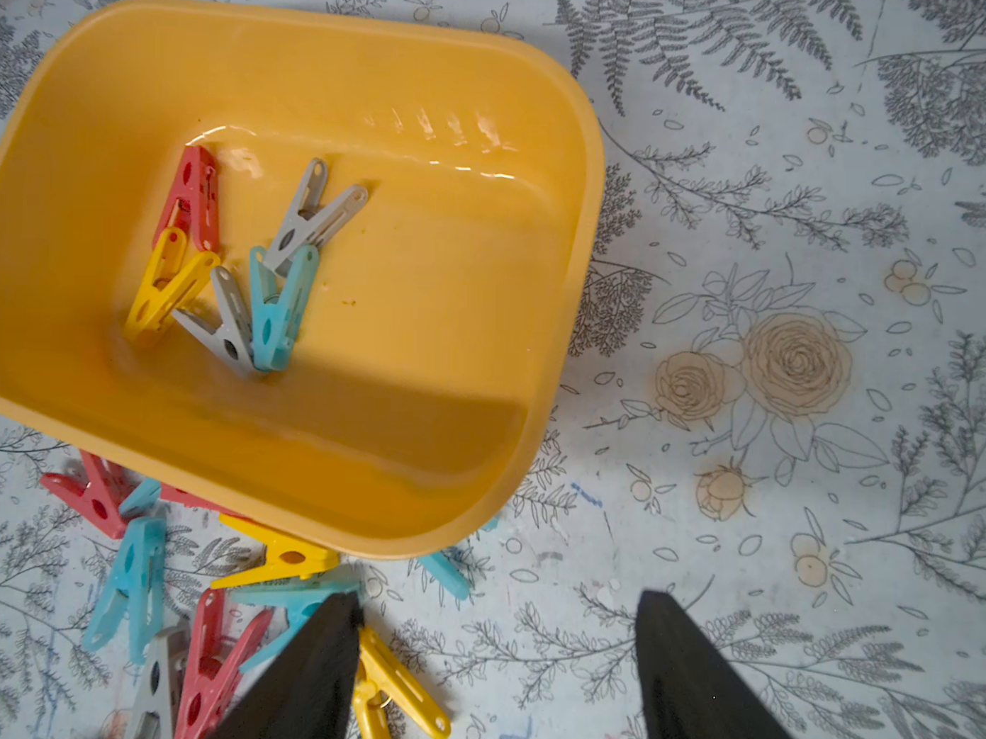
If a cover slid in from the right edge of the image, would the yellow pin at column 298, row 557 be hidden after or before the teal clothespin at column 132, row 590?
before
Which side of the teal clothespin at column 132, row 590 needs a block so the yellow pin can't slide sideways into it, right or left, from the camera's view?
right
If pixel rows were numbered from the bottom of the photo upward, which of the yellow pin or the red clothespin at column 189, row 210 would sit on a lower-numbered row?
the yellow pin
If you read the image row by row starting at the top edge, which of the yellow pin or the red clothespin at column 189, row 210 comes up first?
the red clothespin
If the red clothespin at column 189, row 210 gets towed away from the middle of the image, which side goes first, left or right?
left
